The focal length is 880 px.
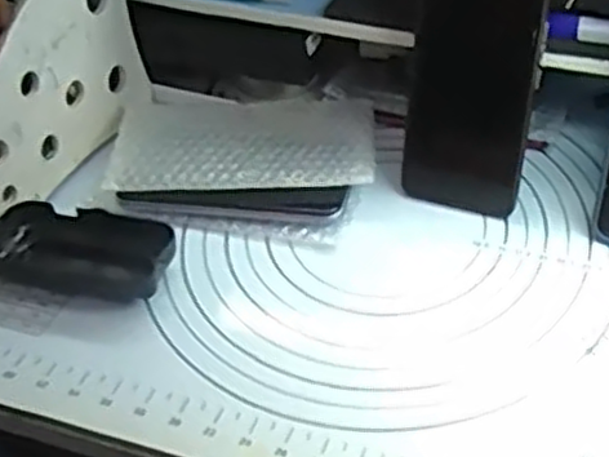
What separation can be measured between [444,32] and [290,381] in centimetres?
22.2

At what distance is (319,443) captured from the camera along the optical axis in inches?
17.72

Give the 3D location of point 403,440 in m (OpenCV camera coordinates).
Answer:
(0.051, 0.109, 0.447)

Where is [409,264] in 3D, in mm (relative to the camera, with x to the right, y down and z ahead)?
(64, 22, 534)

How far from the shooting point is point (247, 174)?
56.9 cm

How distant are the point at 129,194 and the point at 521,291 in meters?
0.253

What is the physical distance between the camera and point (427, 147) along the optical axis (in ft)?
1.822

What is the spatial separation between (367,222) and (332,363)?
0.105 m

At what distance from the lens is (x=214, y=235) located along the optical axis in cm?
56.4

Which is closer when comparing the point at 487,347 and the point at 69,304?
the point at 487,347

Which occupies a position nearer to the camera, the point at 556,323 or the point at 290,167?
the point at 556,323

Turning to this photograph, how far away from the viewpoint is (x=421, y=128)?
552 mm

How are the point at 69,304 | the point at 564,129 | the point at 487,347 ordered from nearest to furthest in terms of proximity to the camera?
1. the point at 487,347
2. the point at 69,304
3. the point at 564,129

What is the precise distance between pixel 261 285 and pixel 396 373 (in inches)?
4.32

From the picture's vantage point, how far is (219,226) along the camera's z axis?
0.567 metres

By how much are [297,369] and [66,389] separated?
4.79 inches

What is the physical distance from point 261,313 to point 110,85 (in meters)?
0.203

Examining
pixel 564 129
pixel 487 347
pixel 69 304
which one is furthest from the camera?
pixel 564 129

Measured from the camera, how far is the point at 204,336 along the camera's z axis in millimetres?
516

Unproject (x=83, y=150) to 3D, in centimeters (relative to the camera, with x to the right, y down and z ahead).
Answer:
(-14.5, -5.2, 61.3)

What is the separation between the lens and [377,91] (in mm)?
634

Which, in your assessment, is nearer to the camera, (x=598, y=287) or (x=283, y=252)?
(x=598, y=287)

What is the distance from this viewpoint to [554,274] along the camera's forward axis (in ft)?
1.693
